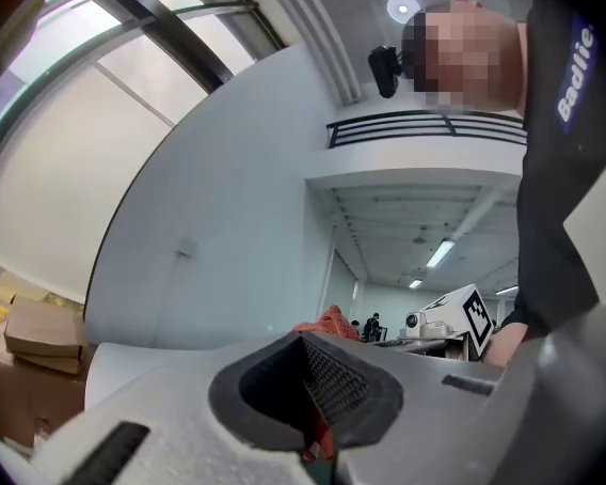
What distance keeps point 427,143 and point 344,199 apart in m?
1.219

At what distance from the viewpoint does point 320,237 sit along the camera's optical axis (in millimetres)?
2097

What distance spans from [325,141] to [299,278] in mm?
1979

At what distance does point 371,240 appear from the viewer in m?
3.089

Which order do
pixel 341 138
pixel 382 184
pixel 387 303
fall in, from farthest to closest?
pixel 387 303, pixel 341 138, pixel 382 184

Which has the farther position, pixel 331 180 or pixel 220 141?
pixel 331 180

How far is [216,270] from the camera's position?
847 mm

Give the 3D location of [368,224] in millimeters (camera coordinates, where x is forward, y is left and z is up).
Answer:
(2611, -1105, 305)

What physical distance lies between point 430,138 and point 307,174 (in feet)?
4.347

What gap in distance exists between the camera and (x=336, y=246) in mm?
2921

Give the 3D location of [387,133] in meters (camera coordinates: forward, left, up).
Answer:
(1.756, -1.098, 1.437)

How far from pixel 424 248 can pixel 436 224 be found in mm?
861

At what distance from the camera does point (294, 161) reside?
1515mm

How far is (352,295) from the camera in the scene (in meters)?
4.577

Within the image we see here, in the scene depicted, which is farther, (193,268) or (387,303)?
(387,303)

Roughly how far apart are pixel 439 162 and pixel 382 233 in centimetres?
175.2

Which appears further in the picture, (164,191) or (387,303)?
(387,303)

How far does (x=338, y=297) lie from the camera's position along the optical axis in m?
3.491

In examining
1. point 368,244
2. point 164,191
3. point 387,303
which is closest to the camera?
point 164,191

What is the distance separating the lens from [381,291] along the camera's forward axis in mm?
4591

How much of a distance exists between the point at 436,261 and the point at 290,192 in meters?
2.705

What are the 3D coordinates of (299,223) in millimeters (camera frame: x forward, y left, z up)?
(1620, 37, 190)

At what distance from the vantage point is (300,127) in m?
1.582
